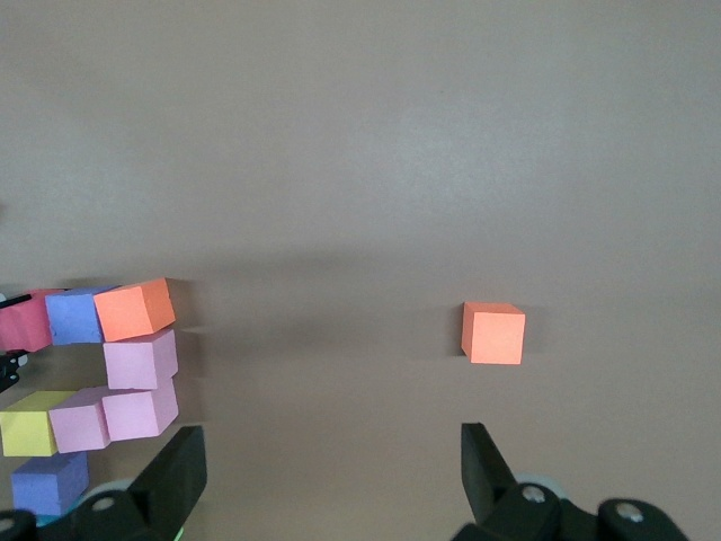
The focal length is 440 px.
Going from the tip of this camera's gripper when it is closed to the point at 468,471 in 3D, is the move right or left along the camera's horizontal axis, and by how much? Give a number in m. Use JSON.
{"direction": "right", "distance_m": 0.047}

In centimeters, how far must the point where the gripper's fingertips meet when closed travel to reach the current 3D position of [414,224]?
41.2

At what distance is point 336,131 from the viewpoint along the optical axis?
53.7 cm

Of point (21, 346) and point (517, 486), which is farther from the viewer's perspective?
point (21, 346)

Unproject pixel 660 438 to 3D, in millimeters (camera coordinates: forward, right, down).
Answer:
(585, 404, 226)

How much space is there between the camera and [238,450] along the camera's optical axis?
60.6 centimetres

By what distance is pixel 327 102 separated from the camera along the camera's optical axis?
20.94 inches

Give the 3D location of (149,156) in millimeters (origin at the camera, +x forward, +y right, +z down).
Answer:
(548, -270, -147)

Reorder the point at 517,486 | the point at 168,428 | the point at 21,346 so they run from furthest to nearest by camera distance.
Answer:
the point at 168,428, the point at 21,346, the point at 517,486

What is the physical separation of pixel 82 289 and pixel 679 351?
780mm

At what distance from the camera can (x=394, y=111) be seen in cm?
53.1

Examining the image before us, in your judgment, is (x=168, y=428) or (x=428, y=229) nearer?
(x=428, y=229)

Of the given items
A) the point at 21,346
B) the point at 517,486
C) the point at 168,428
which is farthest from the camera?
the point at 168,428

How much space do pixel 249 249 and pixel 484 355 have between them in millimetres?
320

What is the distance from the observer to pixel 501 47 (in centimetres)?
51.6

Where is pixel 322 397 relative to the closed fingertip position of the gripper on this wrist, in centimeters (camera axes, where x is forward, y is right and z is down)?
(42.6, -4.3, 11.0)

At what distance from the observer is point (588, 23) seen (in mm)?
508

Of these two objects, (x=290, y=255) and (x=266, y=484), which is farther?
(x=266, y=484)

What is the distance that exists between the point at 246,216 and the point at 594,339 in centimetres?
47.9

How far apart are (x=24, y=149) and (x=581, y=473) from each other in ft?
2.81

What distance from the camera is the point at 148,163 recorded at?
54.9cm

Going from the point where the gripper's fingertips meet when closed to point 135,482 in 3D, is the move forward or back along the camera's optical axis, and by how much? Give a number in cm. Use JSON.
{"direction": "back", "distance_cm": 5.0}

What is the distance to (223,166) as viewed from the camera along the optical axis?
54.7 centimetres

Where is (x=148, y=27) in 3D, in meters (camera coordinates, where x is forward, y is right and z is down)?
(0.525, -0.261, -0.297)

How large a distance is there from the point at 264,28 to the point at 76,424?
0.54 m

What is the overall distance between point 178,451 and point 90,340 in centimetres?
48.2

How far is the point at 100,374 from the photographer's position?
595mm
